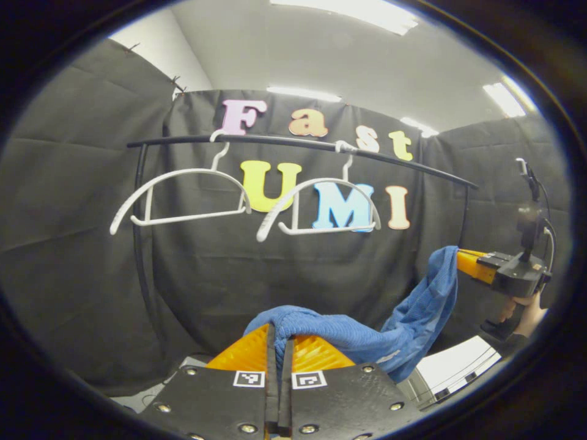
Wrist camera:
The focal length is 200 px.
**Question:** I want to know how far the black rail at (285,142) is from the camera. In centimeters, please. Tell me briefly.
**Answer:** The camera sees the black rail at (285,142) at a depth of 40.0cm.

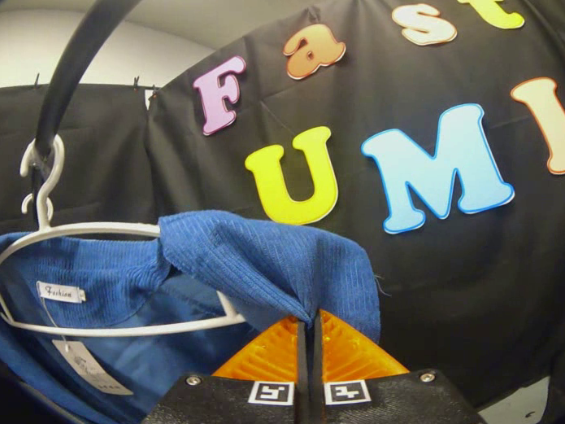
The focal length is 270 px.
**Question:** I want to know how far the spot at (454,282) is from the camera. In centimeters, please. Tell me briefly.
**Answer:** The camera sees the spot at (454,282) at a depth of 53.2cm.

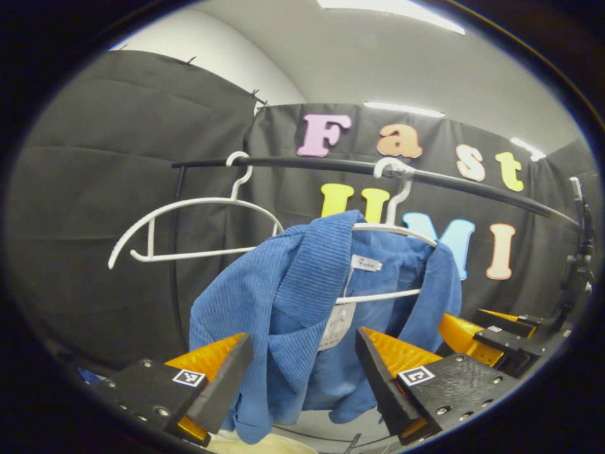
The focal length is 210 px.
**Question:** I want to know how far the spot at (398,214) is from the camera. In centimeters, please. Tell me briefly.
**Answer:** The camera sees the spot at (398,214) at a depth of 90.3cm.

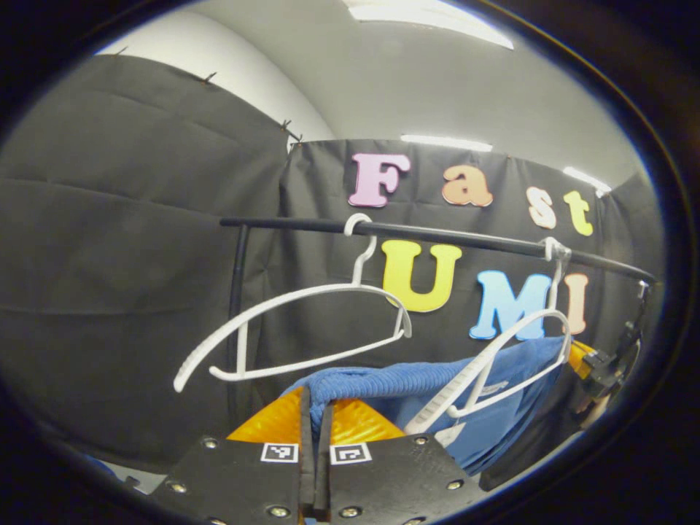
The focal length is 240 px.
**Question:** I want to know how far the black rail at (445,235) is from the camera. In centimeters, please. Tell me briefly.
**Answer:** The camera sees the black rail at (445,235) at a depth of 31.7cm.

